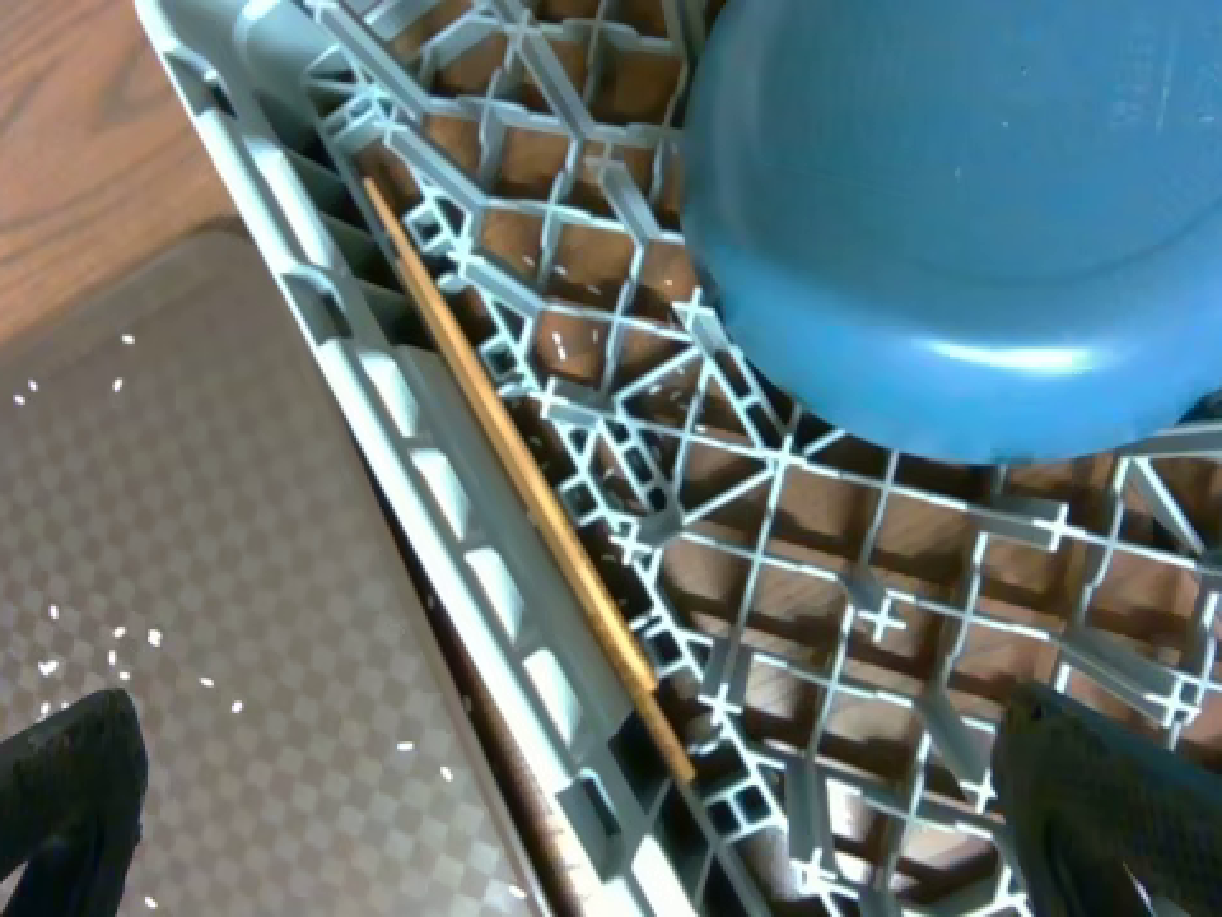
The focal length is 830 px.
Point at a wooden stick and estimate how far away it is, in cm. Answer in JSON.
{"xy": [609, 625], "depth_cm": 31.2}
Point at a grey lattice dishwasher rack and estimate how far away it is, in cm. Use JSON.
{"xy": [462, 98], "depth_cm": 34.1}
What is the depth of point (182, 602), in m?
0.39
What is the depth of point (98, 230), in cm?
41.2
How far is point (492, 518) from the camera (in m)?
0.30
